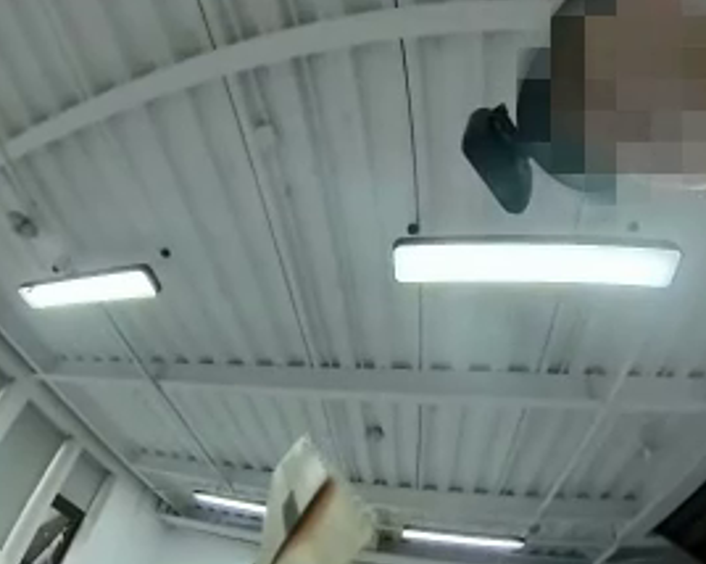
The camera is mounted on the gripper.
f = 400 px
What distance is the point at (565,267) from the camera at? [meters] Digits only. 1.546
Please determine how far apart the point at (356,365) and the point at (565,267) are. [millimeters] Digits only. 1401
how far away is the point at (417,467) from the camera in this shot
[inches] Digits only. 125.6
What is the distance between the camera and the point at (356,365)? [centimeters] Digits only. 252.6
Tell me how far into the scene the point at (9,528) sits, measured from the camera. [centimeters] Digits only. 235.2
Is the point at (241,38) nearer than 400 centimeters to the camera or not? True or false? true
